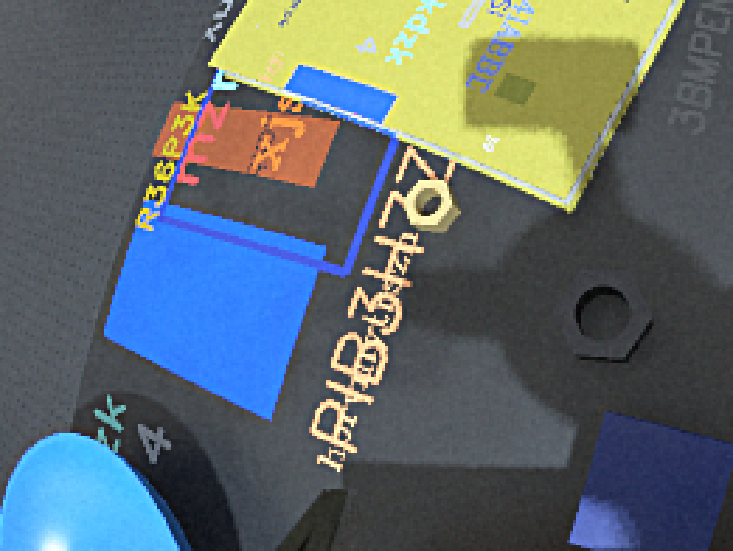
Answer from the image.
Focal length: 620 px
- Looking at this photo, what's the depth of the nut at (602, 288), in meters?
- 0.173 m
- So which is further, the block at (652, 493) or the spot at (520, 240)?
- the spot at (520, 240)
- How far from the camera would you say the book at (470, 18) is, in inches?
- 8.4 in
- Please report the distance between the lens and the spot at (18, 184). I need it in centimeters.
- 175.4 cm
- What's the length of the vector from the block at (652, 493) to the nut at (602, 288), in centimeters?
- 6.5 cm
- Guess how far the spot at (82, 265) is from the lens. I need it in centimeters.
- 147.8 cm
